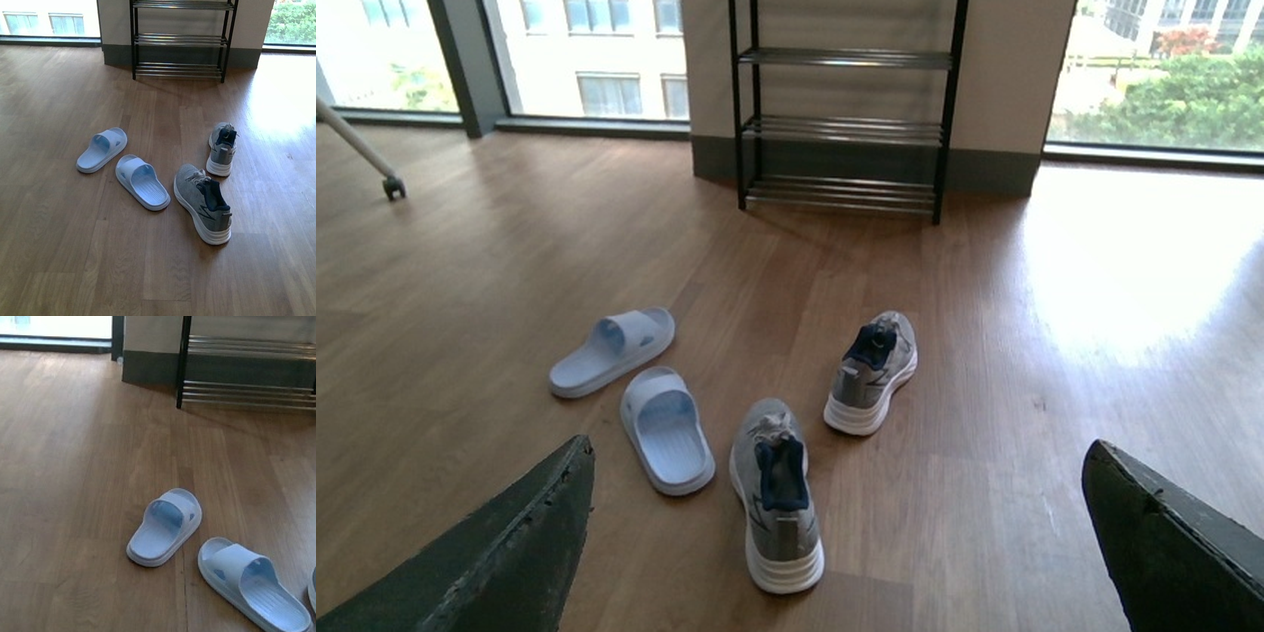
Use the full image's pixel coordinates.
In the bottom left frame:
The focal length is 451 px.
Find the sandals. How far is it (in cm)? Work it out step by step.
Position in the image: (254, 587)
Endpoints: (203, 544), (310, 630)
Apparent span = sqrt((310 - 203)^2 + (630 - 544)^2) = 137 px
True span ≈ 22.1 cm
Distance = focal length * true span / apparent span = 451 * 22.1 / 137 = 72.8 cm
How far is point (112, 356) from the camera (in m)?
1.83
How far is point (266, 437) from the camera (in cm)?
124.2
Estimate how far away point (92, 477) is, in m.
1.07
